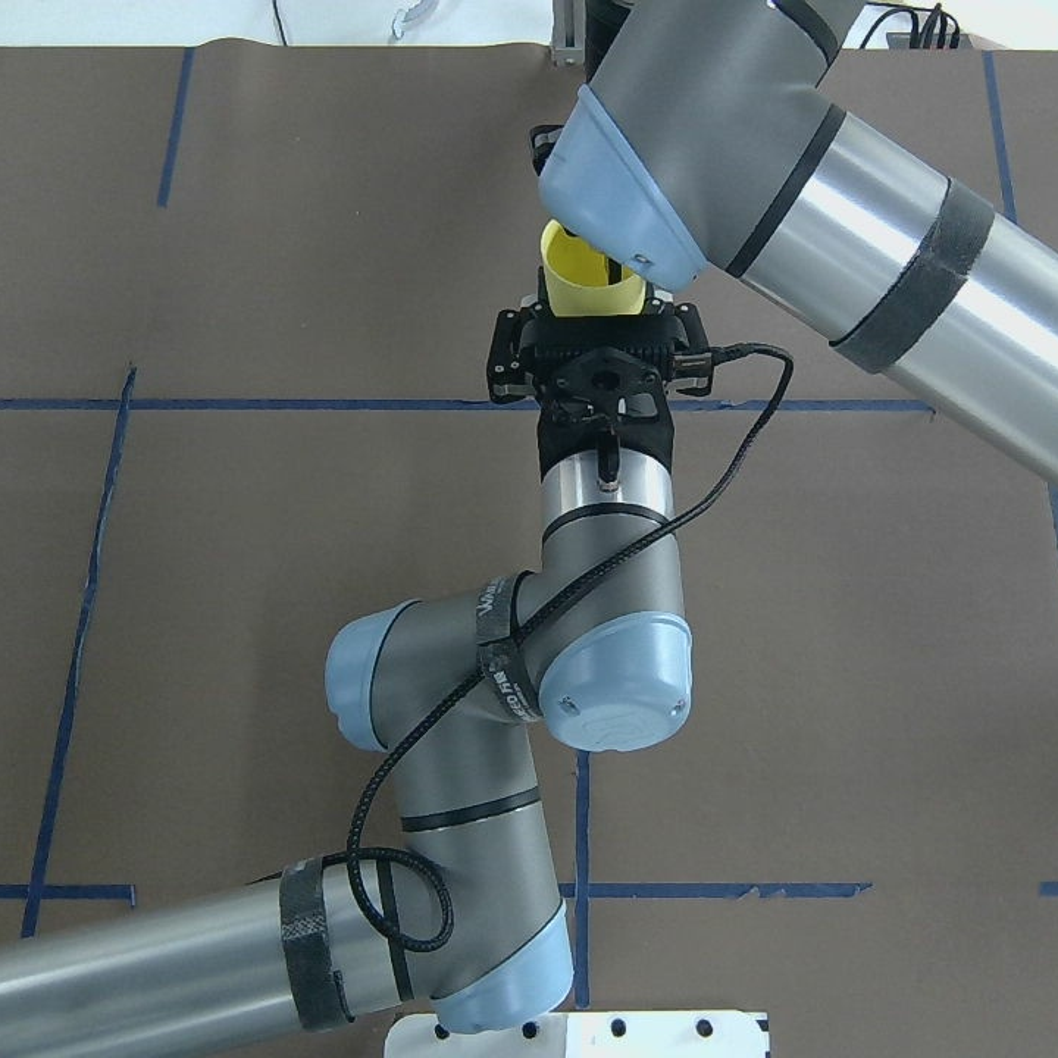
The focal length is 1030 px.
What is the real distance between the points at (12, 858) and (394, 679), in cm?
43.3
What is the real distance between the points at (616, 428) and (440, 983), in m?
0.298
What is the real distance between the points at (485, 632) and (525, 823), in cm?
10.3
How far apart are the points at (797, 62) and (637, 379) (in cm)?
19.0
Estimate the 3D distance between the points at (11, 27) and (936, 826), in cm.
129.8
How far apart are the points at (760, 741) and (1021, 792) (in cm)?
20.3
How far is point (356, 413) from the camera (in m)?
0.893
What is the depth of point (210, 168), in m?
0.976
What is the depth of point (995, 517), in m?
0.862
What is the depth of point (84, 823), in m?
0.767
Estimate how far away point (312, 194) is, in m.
0.976
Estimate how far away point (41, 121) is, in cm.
99.6
